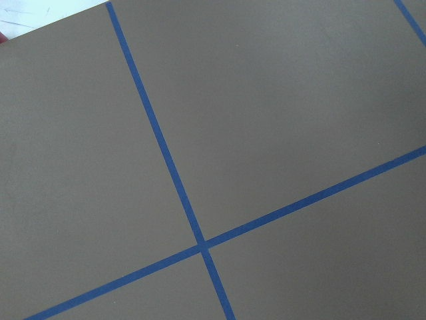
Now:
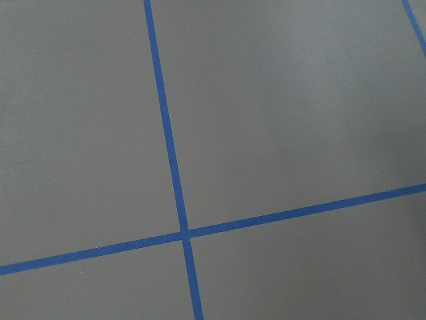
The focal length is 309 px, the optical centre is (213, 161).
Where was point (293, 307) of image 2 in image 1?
[321, 294]
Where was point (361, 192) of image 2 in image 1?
[365, 167]
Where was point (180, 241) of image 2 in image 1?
[199, 254]
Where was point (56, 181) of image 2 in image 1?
[72, 222]
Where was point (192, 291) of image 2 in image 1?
[221, 299]
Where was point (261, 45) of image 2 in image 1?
[236, 47]
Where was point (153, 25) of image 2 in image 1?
[130, 54]
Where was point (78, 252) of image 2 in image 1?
[107, 284]
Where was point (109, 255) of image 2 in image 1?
[136, 281]
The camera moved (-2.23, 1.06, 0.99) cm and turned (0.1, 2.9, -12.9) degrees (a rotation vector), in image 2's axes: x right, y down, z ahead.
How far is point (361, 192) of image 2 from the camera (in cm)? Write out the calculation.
In image 1: (365, 167)
Lens distortion: small
Corrected for the turn = (365, 167) rotated by (-0.1, -2.9, 12.9) degrees = (341, 199)
Parallax in x = 341 - 361 = -20 px
Pixels from centre = 341 - 213 = 128 px
Depth = (focal length * move right - pixels from centre * move ahead) / parallax = (309 * (-2.23) - 128 * 0.99) / (-20) = (-689.07 - 126.72) / (-20) = -815.79 / (-20) = 40.8 cm
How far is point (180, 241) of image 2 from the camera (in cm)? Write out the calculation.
In image 1: (199, 254)
Lens distortion: small
Corrected for the turn = (199, 254) rotated by (-0.1, -2.9, 12.9) degrees = (163, 248)
Parallax in x = 163 - 180 = -17 px
Pixels from centre = 163 - 213 = -50 px
Depth = (focal length * move right - pixels from centre * move ahead) / parallax = (309 * (-2.23) - (-50) * 0.99) / (-17) = (-689.07 - (-49.5)) / (-17) = -639.57 / (-17) = 37.6 cm
